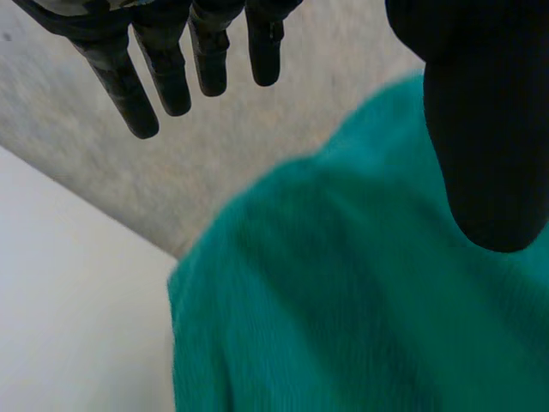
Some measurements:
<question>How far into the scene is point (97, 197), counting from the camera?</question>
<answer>Approximately 18.7 inches</answer>
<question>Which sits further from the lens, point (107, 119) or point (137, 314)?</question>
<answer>Point (107, 119)</answer>
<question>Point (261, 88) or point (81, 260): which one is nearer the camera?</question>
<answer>Point (81, 260)</answer>
